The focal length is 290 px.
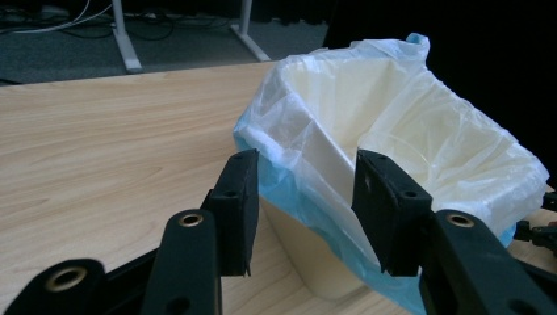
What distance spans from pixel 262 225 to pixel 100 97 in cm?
25.5

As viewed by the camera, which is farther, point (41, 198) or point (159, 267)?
point (41, 198)

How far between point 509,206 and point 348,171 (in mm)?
113

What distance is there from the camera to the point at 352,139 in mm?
326

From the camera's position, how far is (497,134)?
0.223 metres

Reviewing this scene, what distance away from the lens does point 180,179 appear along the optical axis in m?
0.297

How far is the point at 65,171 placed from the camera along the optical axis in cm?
27.2

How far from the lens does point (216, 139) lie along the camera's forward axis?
34.8cm

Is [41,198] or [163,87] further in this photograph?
[163,87]

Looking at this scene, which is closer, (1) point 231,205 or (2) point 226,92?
(1) point 231,205

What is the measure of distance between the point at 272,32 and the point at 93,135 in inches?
80.07

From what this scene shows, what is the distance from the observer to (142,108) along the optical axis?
0.353m

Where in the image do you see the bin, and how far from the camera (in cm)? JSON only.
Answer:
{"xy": [309, 252], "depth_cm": 23.6}

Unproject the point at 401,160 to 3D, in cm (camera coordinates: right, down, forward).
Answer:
(12.6, 0.3, 29.3)

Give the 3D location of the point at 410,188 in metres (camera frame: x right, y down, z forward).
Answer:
(0.036, 0.008, 0.077)

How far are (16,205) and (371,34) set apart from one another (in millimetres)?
1246

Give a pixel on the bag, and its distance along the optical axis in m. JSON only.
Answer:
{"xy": [394, 125], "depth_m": 0.291}

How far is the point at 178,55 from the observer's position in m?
1.605

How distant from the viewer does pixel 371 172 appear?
0.090 meters
